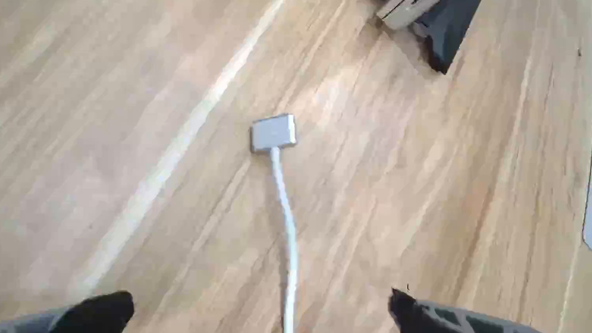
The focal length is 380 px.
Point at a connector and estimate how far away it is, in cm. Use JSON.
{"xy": [277, 131], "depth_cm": 15.4}
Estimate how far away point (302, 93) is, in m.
0.17
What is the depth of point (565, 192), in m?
0.25
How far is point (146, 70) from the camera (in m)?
0.15
